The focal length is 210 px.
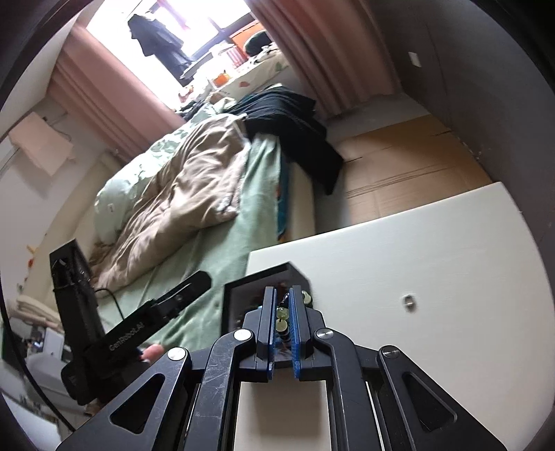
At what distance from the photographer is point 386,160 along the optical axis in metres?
0.915

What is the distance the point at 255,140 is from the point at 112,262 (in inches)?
39.89

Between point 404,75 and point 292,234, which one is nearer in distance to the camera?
point 292,234

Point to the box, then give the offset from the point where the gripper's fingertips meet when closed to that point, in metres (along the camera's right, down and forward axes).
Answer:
(243, 295), offset (-0.055, 0.045, 0.168)

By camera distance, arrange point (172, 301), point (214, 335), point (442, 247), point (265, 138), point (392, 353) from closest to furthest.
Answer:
point (392, 353) → point (172, 301) → point (442, 247) → point (214, 335) → point (265, 138)

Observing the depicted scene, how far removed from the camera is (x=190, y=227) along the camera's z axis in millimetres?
489

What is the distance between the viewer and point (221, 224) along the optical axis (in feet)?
1.613

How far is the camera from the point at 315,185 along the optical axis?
1030 millimetres

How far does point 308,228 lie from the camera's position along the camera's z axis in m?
0.730

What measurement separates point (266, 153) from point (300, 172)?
24.4 cm

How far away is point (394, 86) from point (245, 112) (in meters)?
1.122

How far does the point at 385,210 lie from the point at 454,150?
51.0cm

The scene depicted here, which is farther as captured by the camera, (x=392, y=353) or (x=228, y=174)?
(x=228, y=174)

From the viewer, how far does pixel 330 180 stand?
1.005m

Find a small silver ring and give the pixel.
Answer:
[409, 301]

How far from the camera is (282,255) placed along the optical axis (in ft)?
1.109

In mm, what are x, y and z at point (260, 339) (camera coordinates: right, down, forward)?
(-8, 40, 79)

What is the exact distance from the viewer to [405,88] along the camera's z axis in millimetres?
1061

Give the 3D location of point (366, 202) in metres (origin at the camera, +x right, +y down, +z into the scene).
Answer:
(0.366, -0.155, 0.856)
